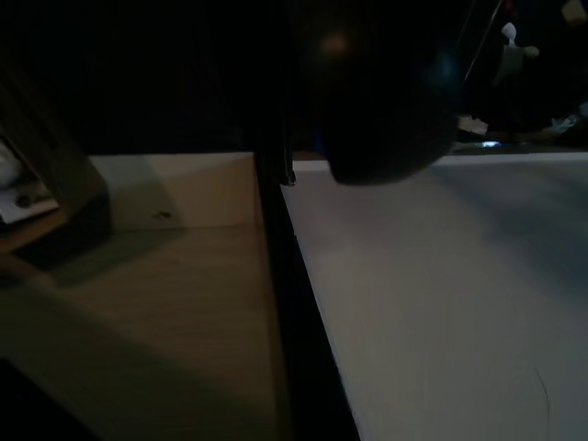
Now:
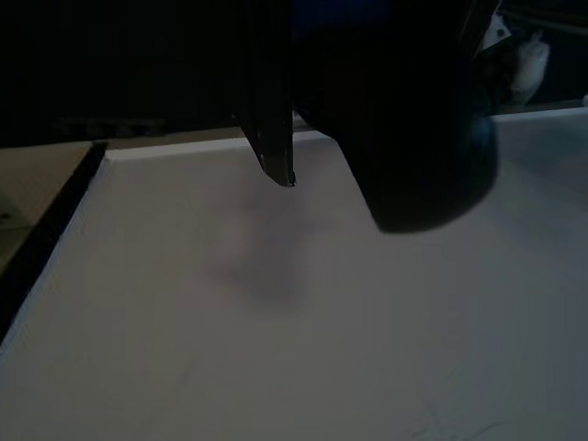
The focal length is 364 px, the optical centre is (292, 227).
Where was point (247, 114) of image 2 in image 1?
on the gripper
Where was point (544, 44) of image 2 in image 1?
out of view
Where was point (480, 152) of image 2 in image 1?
on the gripper
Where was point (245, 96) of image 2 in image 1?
on the gripper
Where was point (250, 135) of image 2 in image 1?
on the gripper
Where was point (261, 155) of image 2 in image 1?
on the gripper
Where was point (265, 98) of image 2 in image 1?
on the gripper
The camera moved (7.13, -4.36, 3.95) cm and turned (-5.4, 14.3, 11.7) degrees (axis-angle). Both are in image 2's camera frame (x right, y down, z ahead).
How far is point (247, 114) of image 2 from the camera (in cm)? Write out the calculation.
Same point in image 1: it moves with the camera, so can't triangulate
Depth by eye ≈ 7.4 cm
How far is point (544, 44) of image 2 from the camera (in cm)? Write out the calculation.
Same point in image 1: out of view, so can't triangulate
Depth by eye ≈ 67.0 cm
